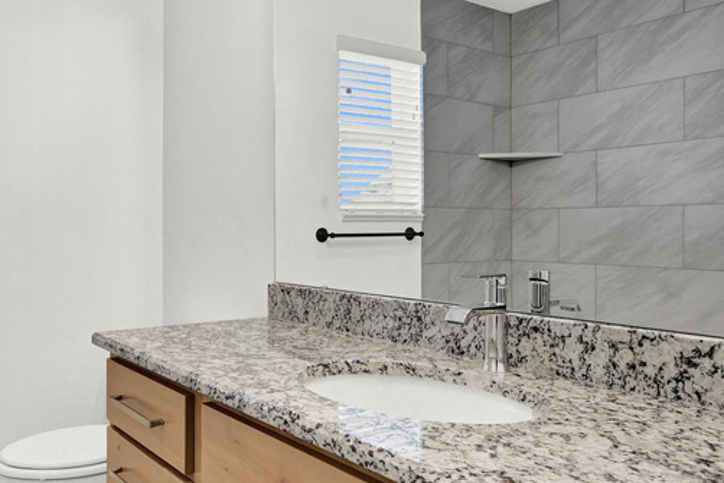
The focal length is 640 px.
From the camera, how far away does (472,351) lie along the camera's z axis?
138cm

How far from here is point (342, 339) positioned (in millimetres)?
1588

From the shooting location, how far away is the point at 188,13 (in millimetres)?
2368

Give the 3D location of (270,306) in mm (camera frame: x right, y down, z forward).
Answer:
(-288, 199, 1934)

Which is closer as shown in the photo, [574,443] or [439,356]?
[574,443]

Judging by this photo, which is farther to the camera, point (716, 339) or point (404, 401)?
point (404, 401)

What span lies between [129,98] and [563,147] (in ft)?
5.70

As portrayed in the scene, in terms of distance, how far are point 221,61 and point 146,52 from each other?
498 millimetres

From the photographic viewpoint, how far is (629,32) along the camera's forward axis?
1215 millimetres

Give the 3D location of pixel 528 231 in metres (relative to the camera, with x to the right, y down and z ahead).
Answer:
(0.30, -0.02, 1.33)

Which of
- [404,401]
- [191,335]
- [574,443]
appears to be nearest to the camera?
[574,443]

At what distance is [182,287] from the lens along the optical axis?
2364mm

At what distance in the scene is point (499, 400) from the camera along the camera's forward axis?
1119 mm

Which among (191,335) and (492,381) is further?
(191,335)

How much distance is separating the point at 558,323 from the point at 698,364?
0.23 m

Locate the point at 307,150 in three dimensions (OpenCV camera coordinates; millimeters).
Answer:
(-165, -256, 1836)

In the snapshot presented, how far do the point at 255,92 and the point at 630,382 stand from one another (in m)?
1.36

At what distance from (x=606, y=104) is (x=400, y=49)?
1.76 feet

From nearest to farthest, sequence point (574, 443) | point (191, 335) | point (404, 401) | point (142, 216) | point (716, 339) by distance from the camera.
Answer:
point (574, 443) < point (716, 339) < point (404, 401) < point (191, 335) < point (142, 216)

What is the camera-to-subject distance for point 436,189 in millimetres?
1523

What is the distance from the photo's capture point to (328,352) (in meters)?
1.40

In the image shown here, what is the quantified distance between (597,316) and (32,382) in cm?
188

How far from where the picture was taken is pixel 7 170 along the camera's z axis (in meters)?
2.07
